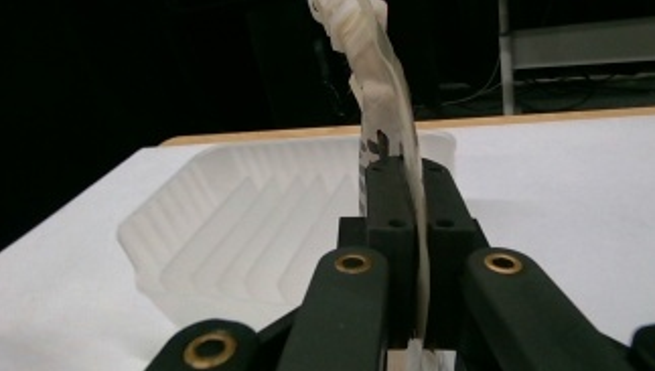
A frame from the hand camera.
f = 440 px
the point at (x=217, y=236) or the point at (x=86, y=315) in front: the point at (x=217, y=236)
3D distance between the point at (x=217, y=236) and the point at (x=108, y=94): 49.1 inches
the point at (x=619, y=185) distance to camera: 13.6 inches
